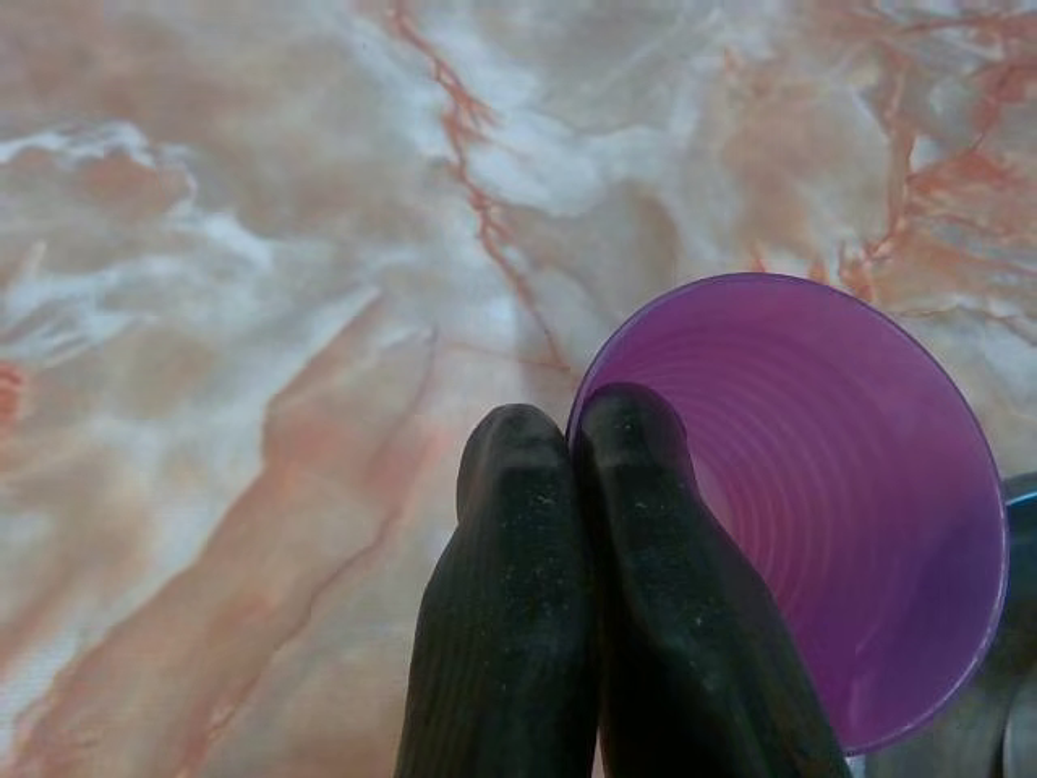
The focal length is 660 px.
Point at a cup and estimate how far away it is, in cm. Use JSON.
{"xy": [843, 534], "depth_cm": 13.5}
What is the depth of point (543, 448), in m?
0.085
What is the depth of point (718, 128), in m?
0.290
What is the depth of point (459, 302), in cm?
22.2
